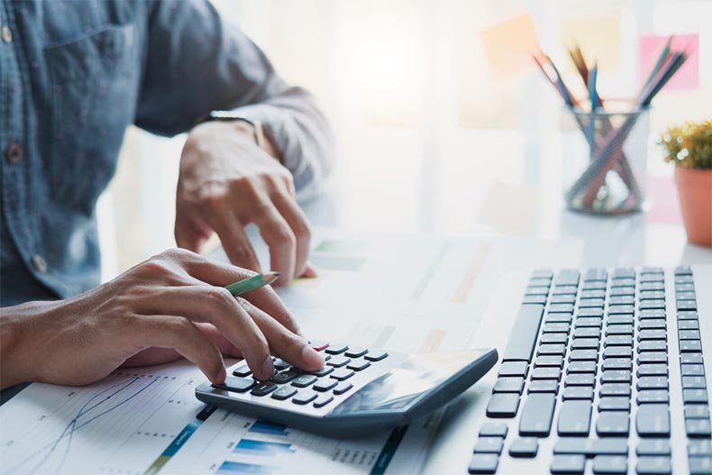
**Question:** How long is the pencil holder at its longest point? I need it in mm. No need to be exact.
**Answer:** About 99 mm.

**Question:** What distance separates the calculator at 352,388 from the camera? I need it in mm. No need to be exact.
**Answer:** About 784 mm.

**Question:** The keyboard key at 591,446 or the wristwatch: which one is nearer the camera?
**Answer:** The keyboard key.

